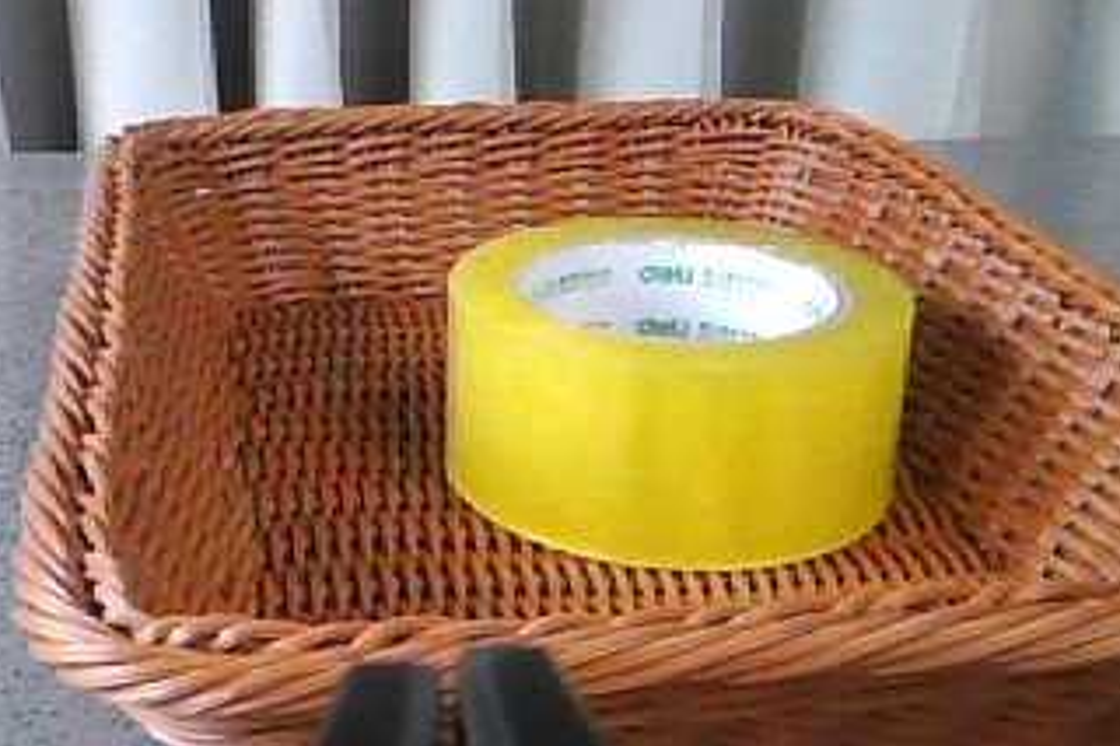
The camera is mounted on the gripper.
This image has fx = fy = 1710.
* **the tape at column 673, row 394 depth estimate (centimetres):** 36.6
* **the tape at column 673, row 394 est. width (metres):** 0.104
